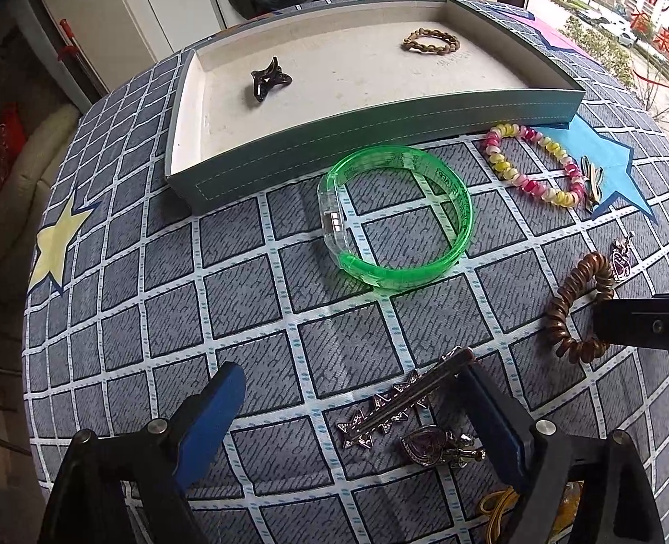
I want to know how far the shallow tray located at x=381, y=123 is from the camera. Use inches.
around 5.4 in
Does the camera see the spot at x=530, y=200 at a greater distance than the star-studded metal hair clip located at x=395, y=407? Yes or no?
yes
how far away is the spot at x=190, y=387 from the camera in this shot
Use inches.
around 4.8 in
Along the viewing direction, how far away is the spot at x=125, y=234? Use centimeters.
around 16.8 cm
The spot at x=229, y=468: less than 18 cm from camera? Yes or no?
yes
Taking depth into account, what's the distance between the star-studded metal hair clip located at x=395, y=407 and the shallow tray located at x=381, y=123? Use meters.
around 0.134 m
